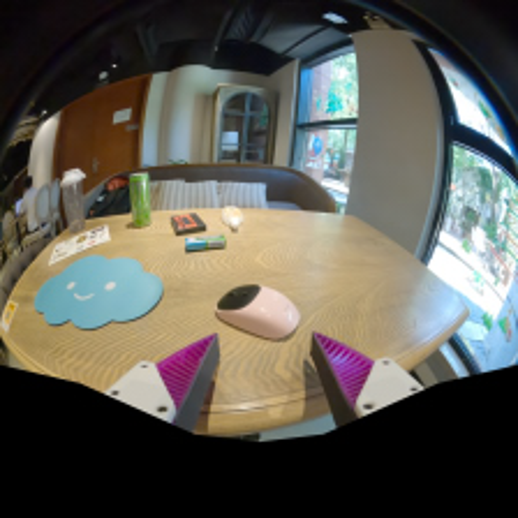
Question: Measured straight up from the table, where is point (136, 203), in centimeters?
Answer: 7.1 cm

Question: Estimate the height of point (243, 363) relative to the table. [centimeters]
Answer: 0.0 cm

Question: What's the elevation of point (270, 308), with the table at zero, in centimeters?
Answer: 3.0 cm

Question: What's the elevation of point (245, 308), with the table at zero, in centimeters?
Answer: 2.9 cm

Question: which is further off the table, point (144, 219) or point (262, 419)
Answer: Point (144, 219)

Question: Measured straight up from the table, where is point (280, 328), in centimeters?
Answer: 1.6 cm

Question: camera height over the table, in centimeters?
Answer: 19.2 cm

